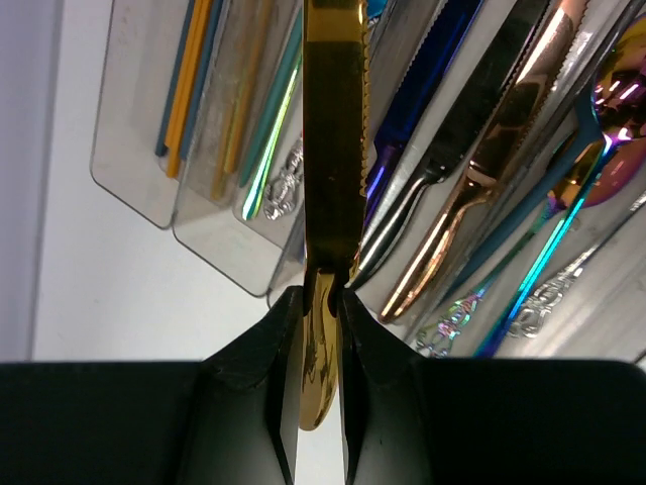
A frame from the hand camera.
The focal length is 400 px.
Please verify whether the lens is less than 20 cm from pixel (134, 215). (Y/N)
N
Determine whether pixel (198, 152) is positioned at a distance of less than 40 cm from the camera. (Y/N)
Y
How far back from the lens is pixel (413, 183) (centimeters)? Digits only.
23.4
Where along the depth axis is pixel (604, 305), counting from the camera (centimeters)? Digits only.
20.7
